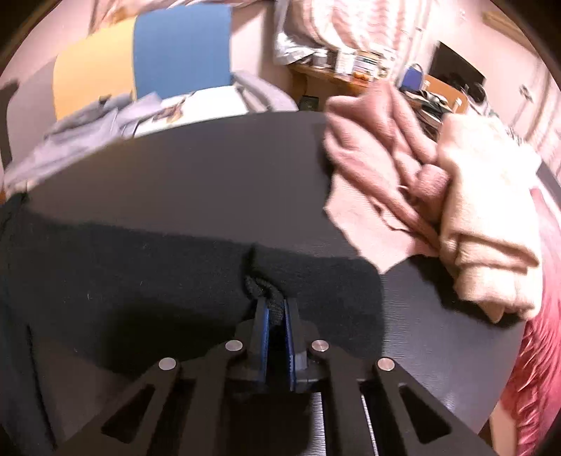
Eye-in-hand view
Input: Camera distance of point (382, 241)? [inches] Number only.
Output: 6.8
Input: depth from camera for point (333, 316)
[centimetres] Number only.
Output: 13.0
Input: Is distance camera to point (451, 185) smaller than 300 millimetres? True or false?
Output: true
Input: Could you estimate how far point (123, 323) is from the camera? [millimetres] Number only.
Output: 109
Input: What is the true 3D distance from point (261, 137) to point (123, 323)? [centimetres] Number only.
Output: 26.9
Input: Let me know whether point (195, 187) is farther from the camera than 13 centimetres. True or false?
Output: true
